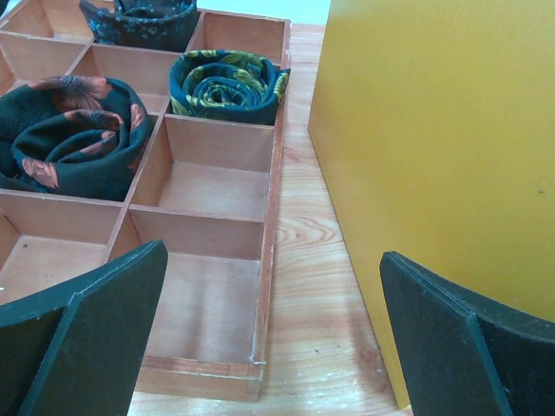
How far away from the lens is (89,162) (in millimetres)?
214

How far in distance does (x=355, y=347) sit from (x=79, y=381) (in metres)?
0.17

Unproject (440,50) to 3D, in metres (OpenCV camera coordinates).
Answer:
(0.065, -0.062, 0.147)

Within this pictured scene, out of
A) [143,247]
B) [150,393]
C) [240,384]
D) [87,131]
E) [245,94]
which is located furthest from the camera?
[245,94]

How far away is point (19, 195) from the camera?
0.22 meters

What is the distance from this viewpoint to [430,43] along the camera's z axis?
15.2 centimetres

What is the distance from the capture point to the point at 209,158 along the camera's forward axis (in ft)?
0.97

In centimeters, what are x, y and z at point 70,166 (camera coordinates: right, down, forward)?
(-11.8, -2.4, 21.0)

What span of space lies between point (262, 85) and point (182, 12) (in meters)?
0.10

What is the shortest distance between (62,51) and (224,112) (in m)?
0.17

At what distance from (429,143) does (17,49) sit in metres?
0.36

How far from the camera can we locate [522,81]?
110 millimetres

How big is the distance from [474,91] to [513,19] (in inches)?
0.96

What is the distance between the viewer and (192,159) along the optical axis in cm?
29.8

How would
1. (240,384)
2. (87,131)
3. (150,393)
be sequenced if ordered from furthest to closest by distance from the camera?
(87,131) → (150,393) → (240,384)

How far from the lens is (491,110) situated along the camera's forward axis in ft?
0.40

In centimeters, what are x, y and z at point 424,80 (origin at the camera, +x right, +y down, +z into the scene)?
(6.3, -5.5, 15.9)

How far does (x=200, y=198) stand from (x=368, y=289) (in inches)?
5.45

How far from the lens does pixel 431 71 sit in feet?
0.50

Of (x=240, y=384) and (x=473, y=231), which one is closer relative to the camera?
(x=473, y=231)

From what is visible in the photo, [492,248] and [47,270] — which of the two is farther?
[47,270]

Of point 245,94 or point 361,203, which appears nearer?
point 361,203

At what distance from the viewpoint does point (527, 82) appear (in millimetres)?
108
